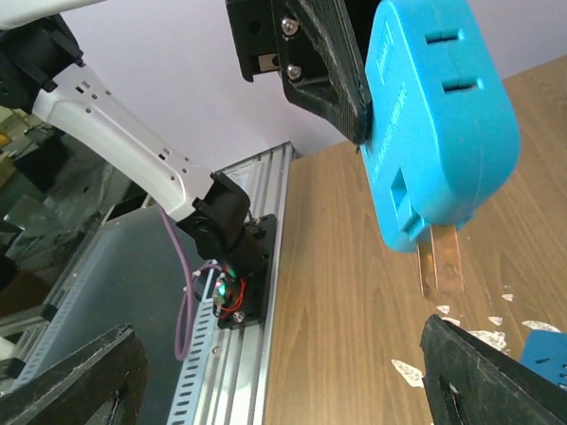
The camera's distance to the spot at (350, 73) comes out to 11.9 cm.
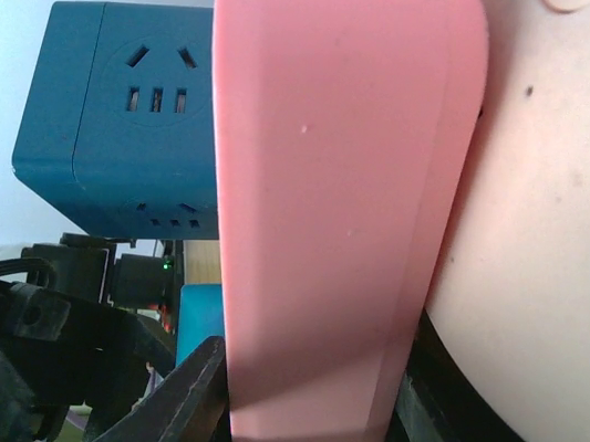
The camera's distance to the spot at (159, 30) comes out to 12.2 cm.
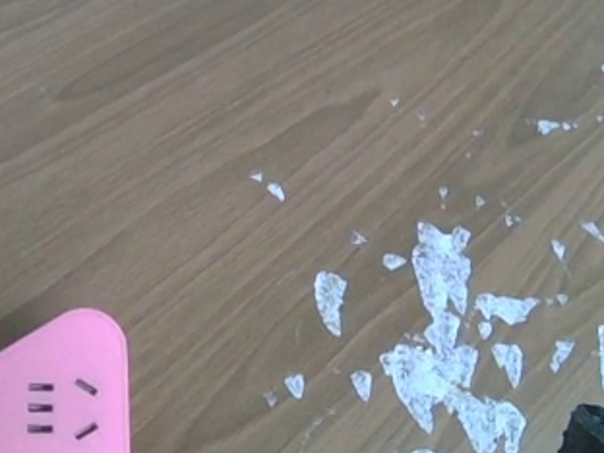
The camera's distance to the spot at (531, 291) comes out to 34.8 cm.
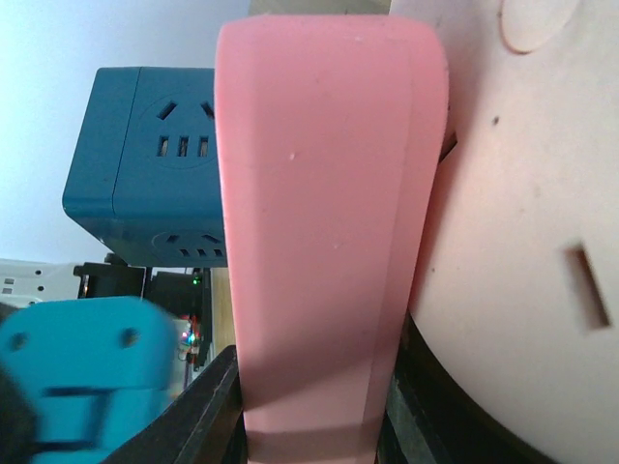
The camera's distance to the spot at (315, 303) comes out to 6.4 cm.
